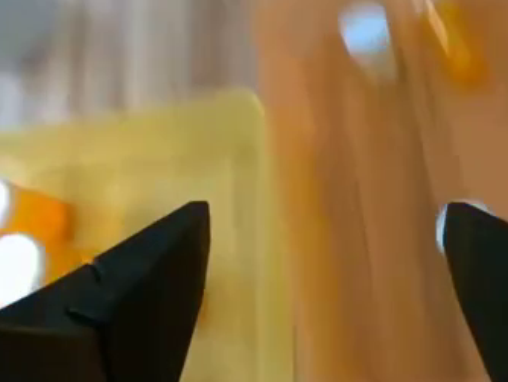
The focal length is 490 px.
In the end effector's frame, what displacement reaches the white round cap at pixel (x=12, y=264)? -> Left: 18.7 cm / down: 12.2 cm / forward: 16.5 cm.
